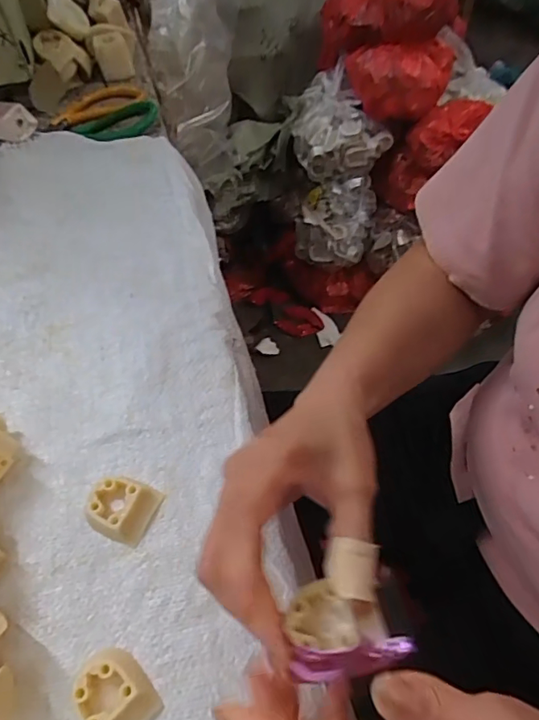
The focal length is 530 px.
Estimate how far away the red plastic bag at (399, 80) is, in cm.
114.1
